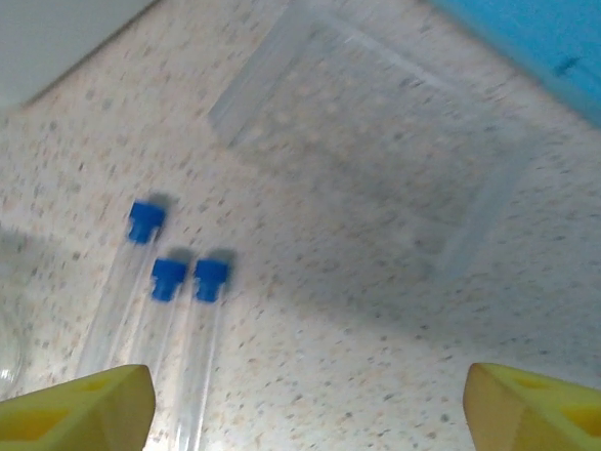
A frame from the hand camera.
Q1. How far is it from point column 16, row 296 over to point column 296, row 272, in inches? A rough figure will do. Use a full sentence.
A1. The distance from point column 16, row 296 to point column 296, row 272 is 6 inches.

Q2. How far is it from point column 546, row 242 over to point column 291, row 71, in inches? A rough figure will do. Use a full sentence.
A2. The distance from point column 546, row 242 to point column 291, row 71 is 6 inches.

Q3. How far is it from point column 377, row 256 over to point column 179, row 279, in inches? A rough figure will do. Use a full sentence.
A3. The distance from point column 377, row 256 to point column 179, row 279 is 4 inches.

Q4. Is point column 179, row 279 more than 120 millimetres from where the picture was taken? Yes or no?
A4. Yes.

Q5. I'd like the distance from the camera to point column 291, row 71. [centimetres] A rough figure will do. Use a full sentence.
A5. The range from the camera to point column 291, row 71 is 22 centimetres.

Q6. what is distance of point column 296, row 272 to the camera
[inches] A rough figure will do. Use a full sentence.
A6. The range from the camera to point column 296, row 272 is 8 inches.

